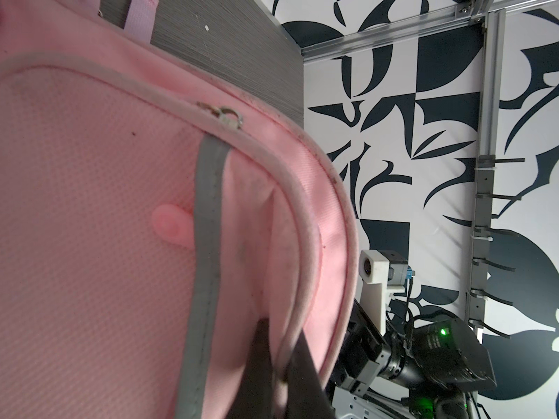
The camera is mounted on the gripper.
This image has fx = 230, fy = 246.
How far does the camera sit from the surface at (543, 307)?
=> 561 millimetres
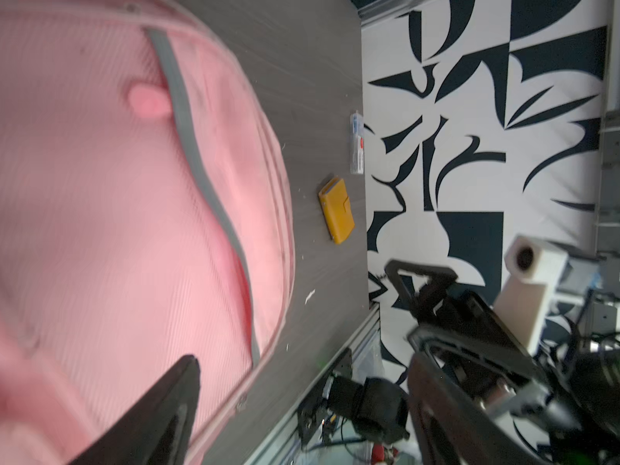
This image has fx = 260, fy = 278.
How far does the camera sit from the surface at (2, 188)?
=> 101 millimetres
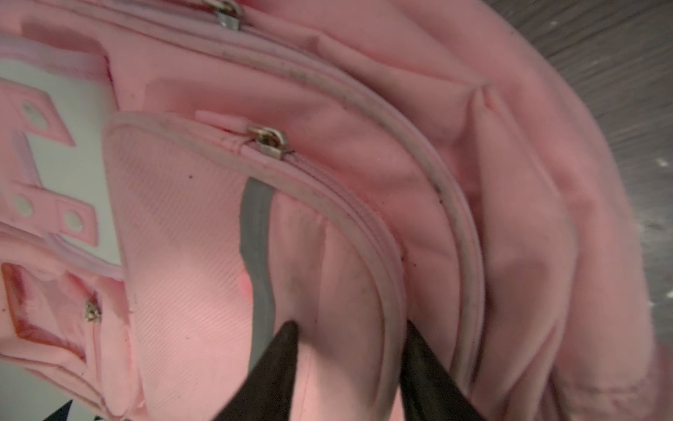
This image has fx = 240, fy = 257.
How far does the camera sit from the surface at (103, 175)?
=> 122 millimetres
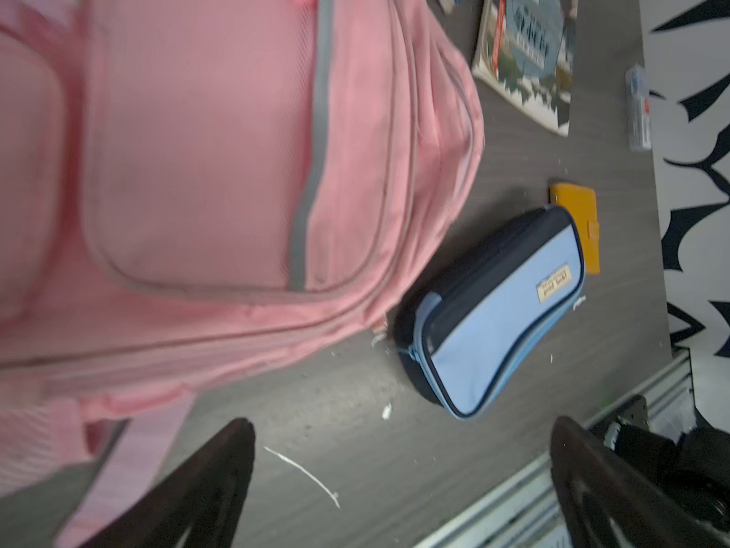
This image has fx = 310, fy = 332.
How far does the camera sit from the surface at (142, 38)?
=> 144 millimetres
